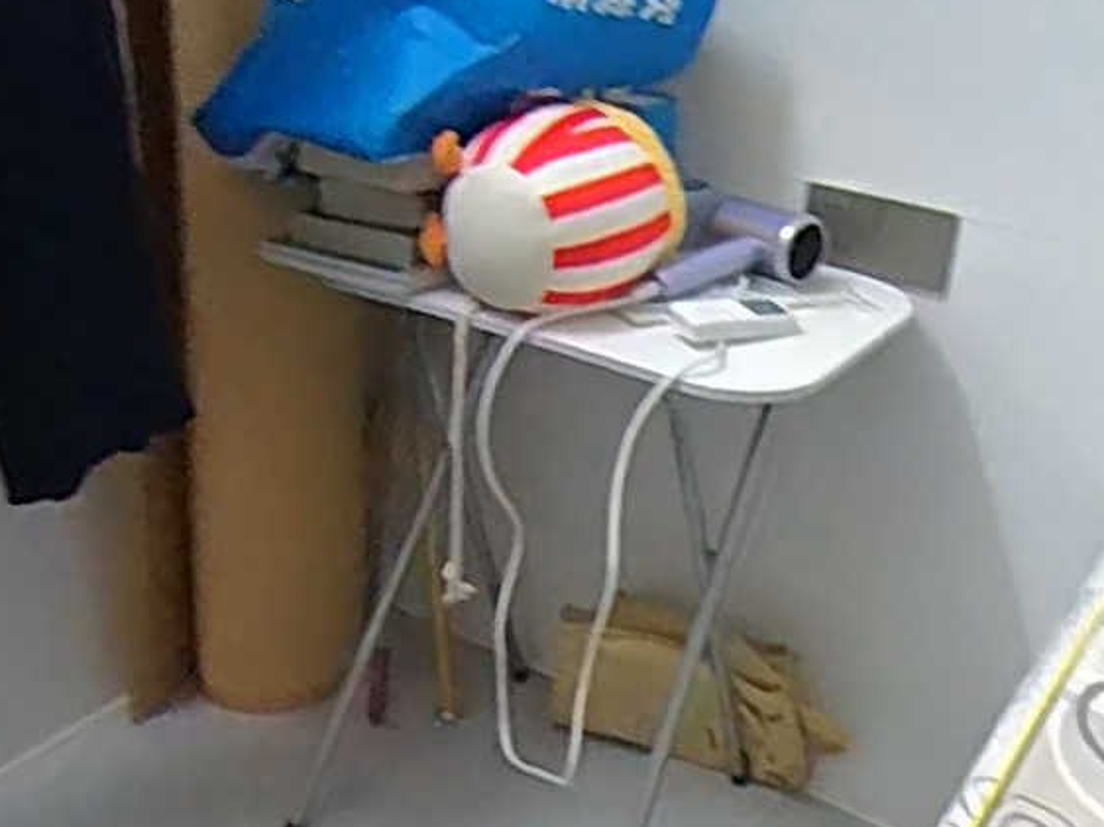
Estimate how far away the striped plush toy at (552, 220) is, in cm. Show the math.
Opposite edges: (423, 225), (687, 224)
Real size ≈ 26.2 cm
Size in pixels = √((687 - 423)² + (225 - 224)²) = 264 px
Focal length ≈ 1310 px
Depth = focal length · real size / size in pixels = 1310 · 26.2 / 264 = 130.0 cm
